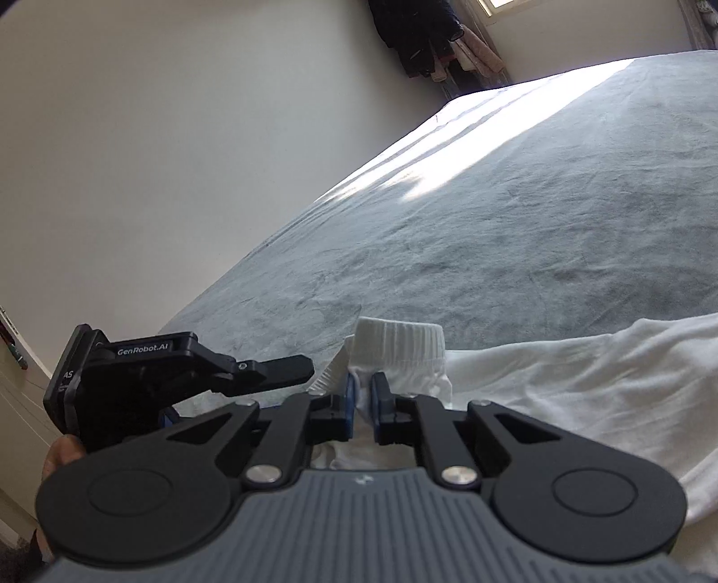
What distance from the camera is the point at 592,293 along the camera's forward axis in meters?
0.187

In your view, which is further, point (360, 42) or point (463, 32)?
point (360, 42)

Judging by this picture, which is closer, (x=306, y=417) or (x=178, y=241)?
(x=306, y=417)

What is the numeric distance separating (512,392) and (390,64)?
2489 mm

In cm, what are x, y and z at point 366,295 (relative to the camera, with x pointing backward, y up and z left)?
(-36.3, 0.3, -0.5)

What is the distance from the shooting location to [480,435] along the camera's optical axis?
75 mm

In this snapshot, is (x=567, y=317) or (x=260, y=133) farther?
(x=260, y=133)

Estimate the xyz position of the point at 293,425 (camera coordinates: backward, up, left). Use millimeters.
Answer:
(-76, -31, 17)

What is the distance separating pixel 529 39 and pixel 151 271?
2695mm

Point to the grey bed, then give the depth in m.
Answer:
(516,215), 0.323 m

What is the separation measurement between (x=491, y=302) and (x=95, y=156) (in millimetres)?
1616

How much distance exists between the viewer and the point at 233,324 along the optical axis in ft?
1.857

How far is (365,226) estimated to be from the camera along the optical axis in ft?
1.897

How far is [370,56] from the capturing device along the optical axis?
185.7 centimetres

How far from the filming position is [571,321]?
0.594 ft

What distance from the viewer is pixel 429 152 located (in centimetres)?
81.1

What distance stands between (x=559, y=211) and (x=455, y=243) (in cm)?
11.8

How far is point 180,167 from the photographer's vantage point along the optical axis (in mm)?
1283

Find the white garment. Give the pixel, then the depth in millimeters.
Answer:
[561, 386], 150 millimeters
